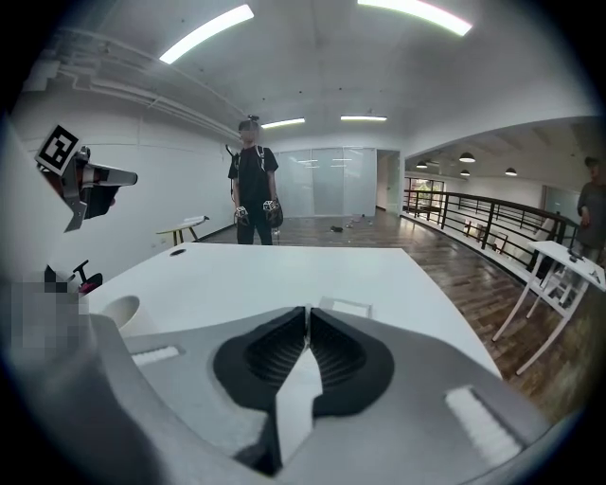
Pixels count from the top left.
Q1. If you measured from the camera, would the person located at (x=253, y=194) or the spot at (x=281, y=121) be closer?
A: the person located at (x=253, y=194)
B: the spot at (x=281, y=121)
A1. A

Q2. If you measured from the camera, would the spot at (x=218, y=180) or the spot at (x=290, y=295) be closer?
A: the spot at (x=218, y=180)
B: the spot at (x=290, y=295)
A2. B

Q3. If you measured from the camera, would the spot at (x=431, y=248) or the spot at (x=360, y=135) be closer?
A: the spot at (x=360, y=135)
B: the spot at (x=431, y=248)
A3. B

Q4. If I'm looking through this camera, how far away is the spot at (x=300, y=283)?
A: 0.1 meters
B: 0.3 meters
C: 0.5 meters
D: 1.1 meters
A4. B

Q5. Q: distance between the spot at (x=281, y=121) and the person located at (x=253, y=194)?
A: 5.6 meters
B: 11.1 meters
C: 1.4 meters
D: 2.8 meters
A5. D

